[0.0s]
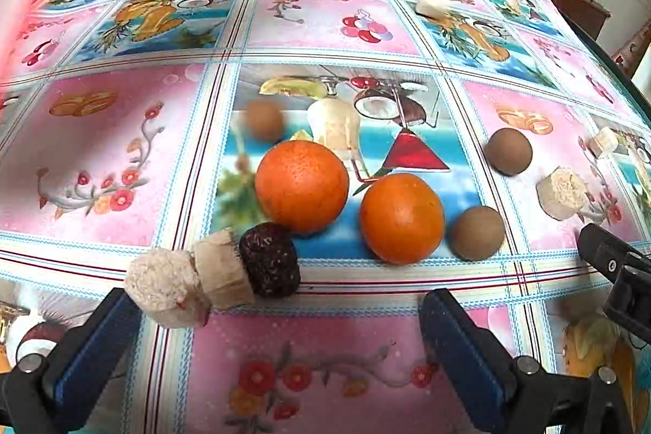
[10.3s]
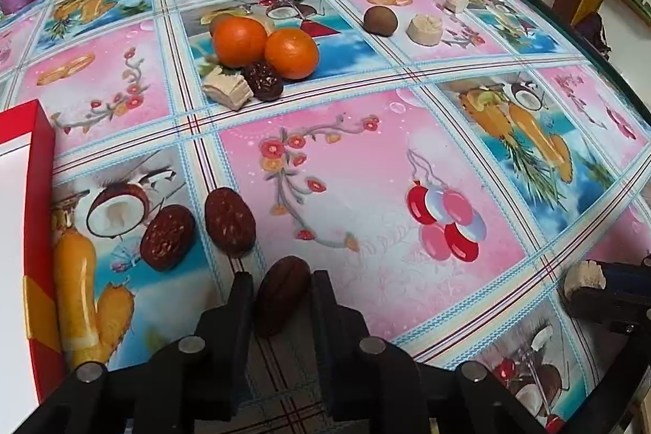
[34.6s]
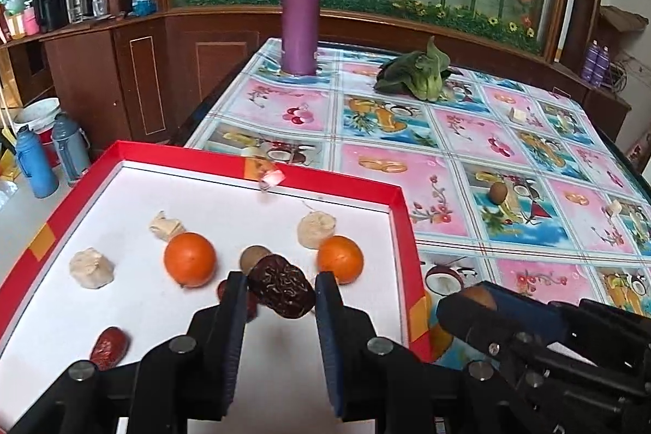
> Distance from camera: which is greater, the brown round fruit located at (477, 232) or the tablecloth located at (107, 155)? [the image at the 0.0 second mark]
Of the two, the brown round fruit located at (477, 232) and the tablecloth located at (107, 155), the farther is the tablecloth.
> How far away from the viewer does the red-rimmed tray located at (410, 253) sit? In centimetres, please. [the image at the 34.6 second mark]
Along the camera's viewing axis, the red-rimmed tray located at (410, 253) is 22.5 cm out.
